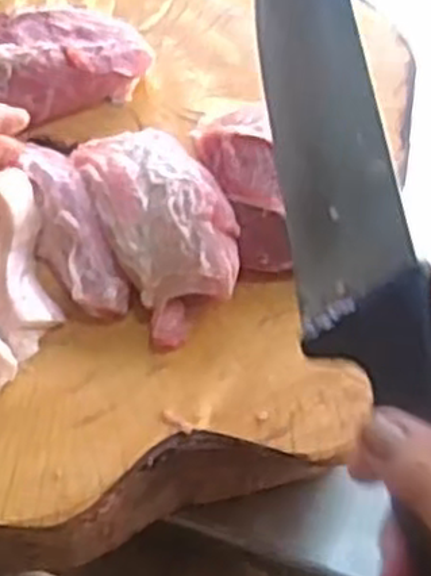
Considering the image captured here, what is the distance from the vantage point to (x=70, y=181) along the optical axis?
18.39 inches

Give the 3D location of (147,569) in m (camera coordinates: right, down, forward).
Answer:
(-0.035, 0.149, 0.515)

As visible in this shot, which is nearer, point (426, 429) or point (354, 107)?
point (426, 429)

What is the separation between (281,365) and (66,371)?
0.100m

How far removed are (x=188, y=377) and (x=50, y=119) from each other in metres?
0.176

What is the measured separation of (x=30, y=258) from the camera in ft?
1.522

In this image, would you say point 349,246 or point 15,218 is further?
point 15,218

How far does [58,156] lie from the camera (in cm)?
48.7

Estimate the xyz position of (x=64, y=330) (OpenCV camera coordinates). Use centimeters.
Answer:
(-7.2, 2.0, 45.7)

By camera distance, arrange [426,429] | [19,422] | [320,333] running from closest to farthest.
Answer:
1. [426,429]
2. [320,333]
3. [19,422]

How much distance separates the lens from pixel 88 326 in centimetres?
45.8

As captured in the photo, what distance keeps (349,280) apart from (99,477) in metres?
0.152

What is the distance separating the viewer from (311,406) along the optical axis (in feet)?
1.406

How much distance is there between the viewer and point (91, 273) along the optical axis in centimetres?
44.9

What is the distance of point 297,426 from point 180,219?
0.110m

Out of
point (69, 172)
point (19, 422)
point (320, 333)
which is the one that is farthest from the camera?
point (69, 172)

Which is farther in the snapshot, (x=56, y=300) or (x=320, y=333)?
(x=56, y=300)

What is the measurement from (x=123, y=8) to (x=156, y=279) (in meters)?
0.208

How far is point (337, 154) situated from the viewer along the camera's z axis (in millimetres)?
347

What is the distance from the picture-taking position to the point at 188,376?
43.9cm

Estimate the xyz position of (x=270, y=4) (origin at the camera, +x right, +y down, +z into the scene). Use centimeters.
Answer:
(2.3, -11.7, 37.5)

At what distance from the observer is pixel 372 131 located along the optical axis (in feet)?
1.121

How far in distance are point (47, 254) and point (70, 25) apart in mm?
136
